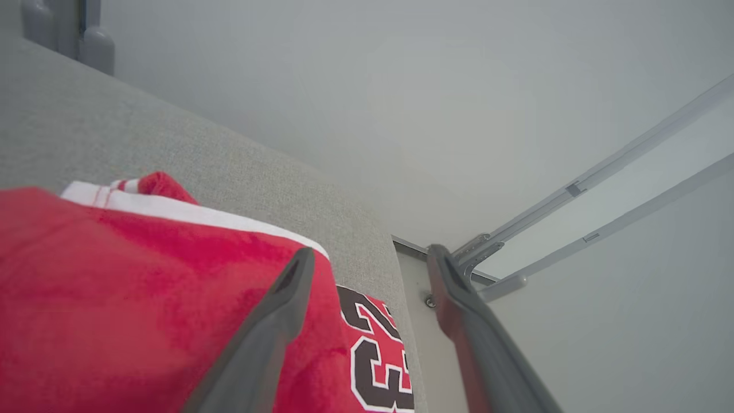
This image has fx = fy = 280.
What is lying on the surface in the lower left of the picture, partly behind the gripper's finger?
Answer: It is a piece of red cloth with white trim, which looks like a sports jersey.
camera to the spot at (148, 129) longer than camera to the black number seen at (375, 356)?
Answer: yep
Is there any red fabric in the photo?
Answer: Yes, there is red fabric in view.
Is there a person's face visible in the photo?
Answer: No, none is visible.
From the camera's point of view, is the spot at (366, 91) more than 1 m away?
Answer: nope
What's the extra depth of the spot at (339, 225) beyond the spot at (233, 205)?
Answer: 0.061 m behind.
